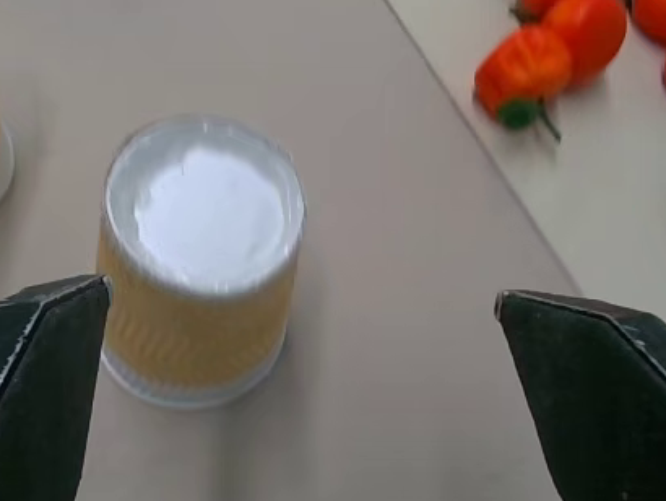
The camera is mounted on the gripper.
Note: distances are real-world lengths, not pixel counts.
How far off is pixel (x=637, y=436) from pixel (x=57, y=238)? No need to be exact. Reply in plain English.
Somewhere around 0.21 m.
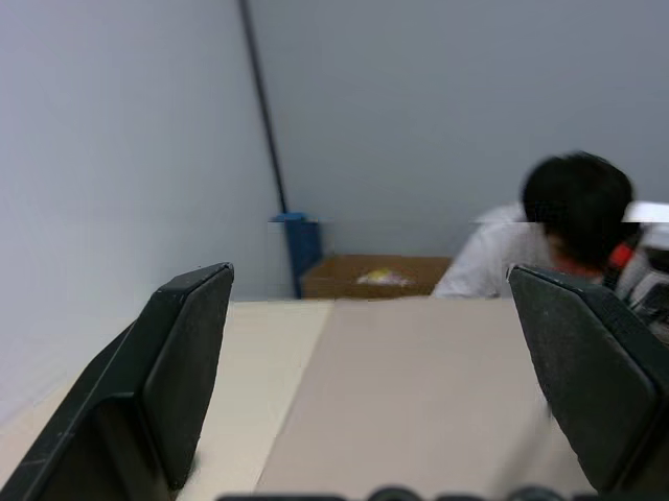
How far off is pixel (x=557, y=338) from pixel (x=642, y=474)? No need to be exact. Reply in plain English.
Somewhere around 0.03 m.
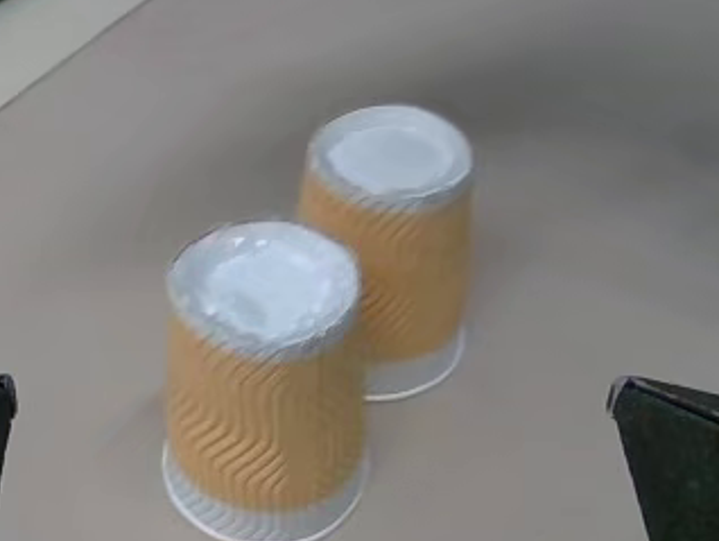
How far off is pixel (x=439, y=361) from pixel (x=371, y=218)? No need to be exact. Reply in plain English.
Somewhere around 0.07 m.
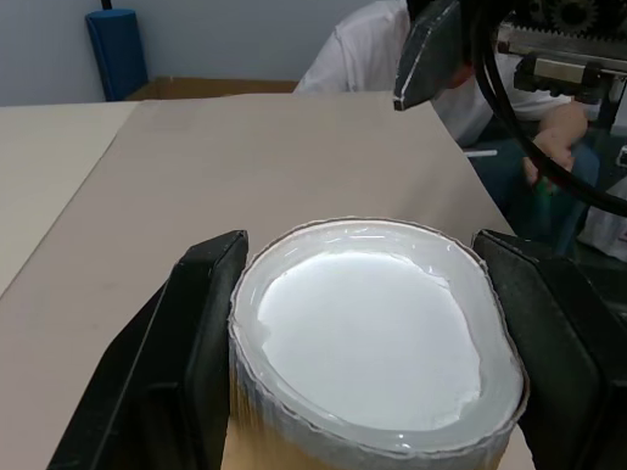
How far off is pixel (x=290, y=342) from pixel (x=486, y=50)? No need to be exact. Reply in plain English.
Somewhere around 0.15 m.
